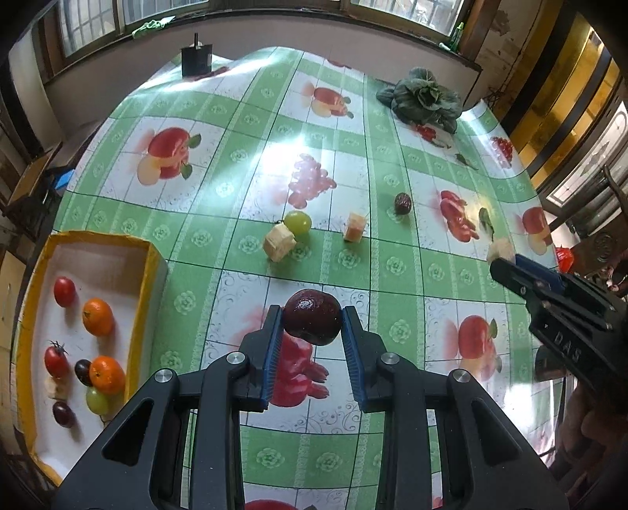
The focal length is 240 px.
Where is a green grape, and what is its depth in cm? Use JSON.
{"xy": [297, 222], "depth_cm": 22.9}
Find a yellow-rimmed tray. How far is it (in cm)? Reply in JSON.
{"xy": [121, 270], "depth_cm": 19.4}
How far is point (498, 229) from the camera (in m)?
0.300
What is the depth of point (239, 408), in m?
0.065
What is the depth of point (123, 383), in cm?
14.2
